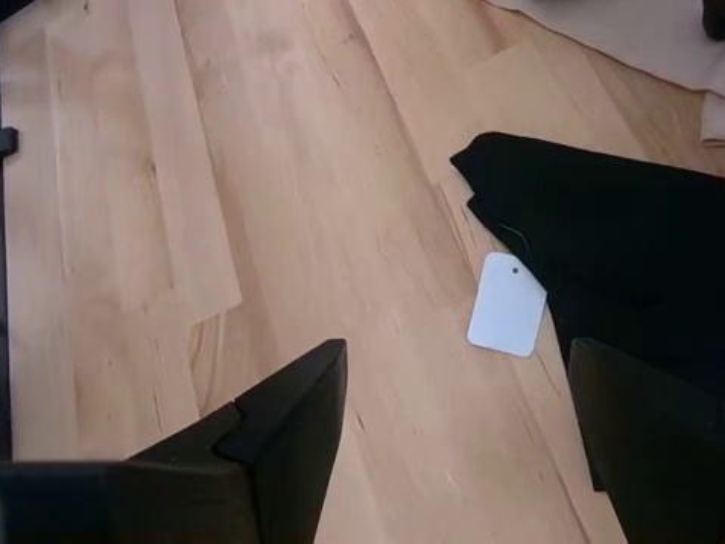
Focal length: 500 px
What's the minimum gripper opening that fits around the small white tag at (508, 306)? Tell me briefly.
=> Around 3.8 centimeters, I'd say.
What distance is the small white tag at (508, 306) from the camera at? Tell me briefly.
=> Roughly 26.3 centimeters from the viewpoint.
